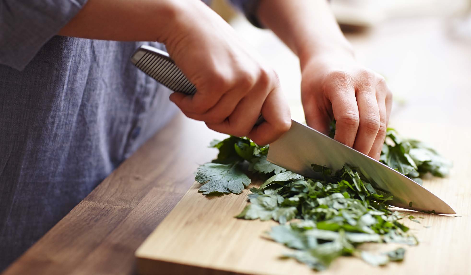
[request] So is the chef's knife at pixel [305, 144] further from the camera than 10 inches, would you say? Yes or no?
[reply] Yes
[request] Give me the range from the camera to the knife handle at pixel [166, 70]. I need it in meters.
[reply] Its depth is about 0.509 meters.
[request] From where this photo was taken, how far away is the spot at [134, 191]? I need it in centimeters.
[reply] Estimated at 58.1 centimeters.
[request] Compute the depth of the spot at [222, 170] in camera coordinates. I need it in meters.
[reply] Depth: 0.574 meters.
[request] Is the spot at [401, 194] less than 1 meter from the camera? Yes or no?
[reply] Yes
